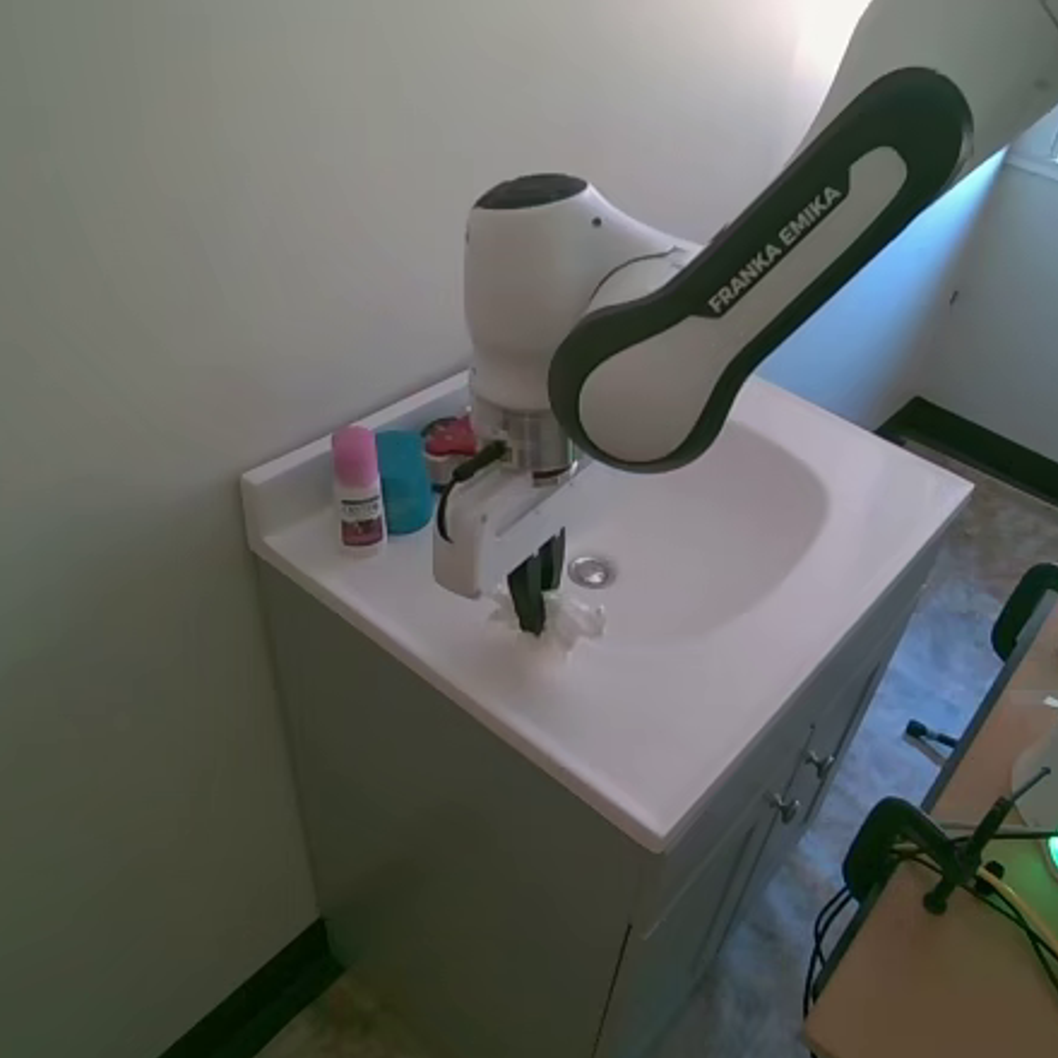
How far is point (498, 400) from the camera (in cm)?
62.4
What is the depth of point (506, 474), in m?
0.649
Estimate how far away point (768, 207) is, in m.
0.469
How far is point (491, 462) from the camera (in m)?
0.636
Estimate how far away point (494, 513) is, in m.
0.637
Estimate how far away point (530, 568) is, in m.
0.725
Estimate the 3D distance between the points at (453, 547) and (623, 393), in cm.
18.8
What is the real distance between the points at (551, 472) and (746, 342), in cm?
21.2
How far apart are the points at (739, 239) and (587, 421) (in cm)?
12.4
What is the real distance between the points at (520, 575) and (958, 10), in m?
0.458
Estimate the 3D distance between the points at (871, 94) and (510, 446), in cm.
30.5
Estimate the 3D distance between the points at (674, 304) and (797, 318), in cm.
6.4
